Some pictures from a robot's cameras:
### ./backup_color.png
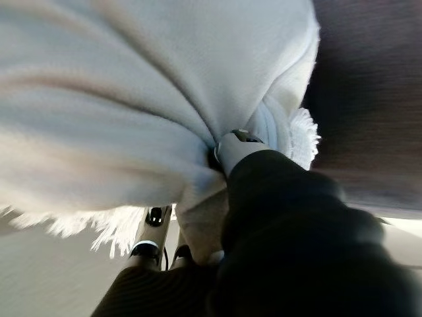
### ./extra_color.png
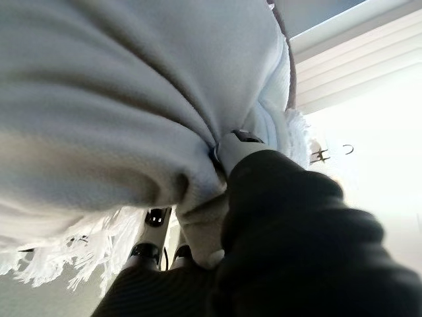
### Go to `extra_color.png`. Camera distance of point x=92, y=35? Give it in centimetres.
7.4 centimeters.

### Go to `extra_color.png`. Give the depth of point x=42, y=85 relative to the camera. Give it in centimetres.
7.0 centimeters.

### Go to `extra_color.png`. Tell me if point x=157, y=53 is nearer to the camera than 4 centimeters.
No.

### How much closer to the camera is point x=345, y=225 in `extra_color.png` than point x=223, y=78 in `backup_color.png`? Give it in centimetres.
4.0 centimeters.

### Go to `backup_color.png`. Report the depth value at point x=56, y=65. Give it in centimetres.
6.7 centimeters.

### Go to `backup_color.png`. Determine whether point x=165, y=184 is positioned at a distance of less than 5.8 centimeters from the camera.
No.

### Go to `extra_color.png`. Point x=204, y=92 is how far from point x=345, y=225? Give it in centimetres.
7.2 centimeters.

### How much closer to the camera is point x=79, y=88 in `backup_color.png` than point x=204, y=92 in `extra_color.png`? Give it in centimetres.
2.1 centimeters.

